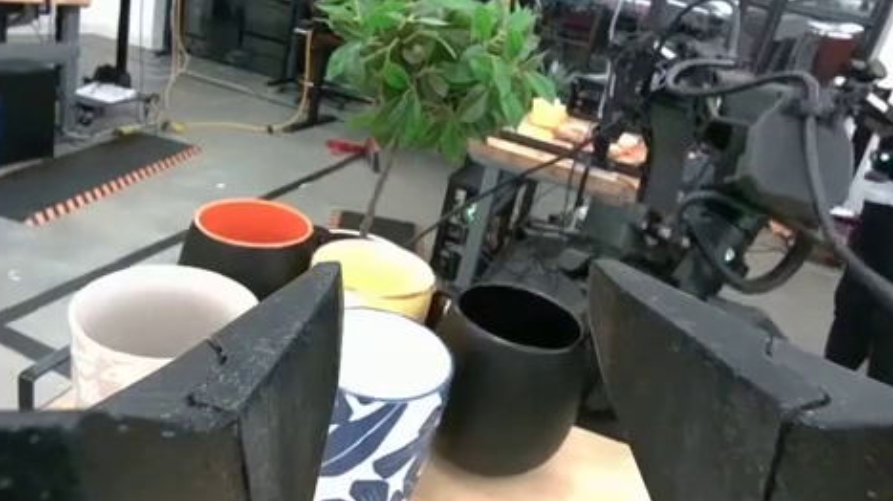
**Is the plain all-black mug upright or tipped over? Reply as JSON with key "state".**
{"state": "upright"}

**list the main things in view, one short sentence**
Several mugs on a light wooden surface, a leafy green plant, black robot hardware with cables, a workbench and a dark floor mat.

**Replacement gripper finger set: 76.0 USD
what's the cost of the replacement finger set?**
The replacement gripper finger set costs 76.0 USD.

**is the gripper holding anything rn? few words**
No, nothing between the jaws

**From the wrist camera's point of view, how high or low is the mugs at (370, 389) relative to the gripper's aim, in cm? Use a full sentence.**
The vertical component of the mugs at (370, 389)'s offset from the gripper axis, in the wrist image, is 14.3 cm down.

